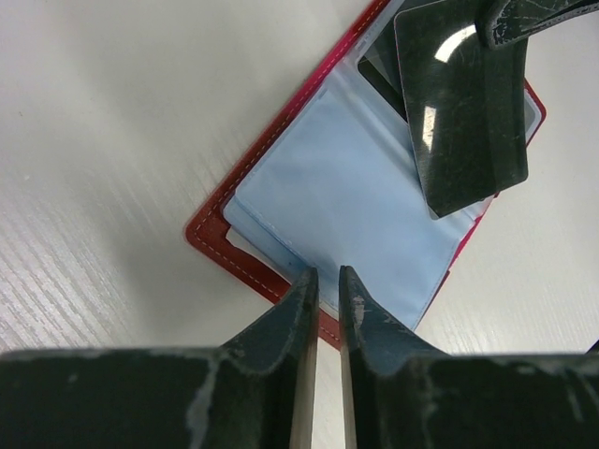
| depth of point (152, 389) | 32 mm |
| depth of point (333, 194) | 150 mm |
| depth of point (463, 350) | 193 mm |
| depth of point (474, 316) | 194 mm |
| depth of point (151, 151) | 137 mm |
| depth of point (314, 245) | 150 mm |
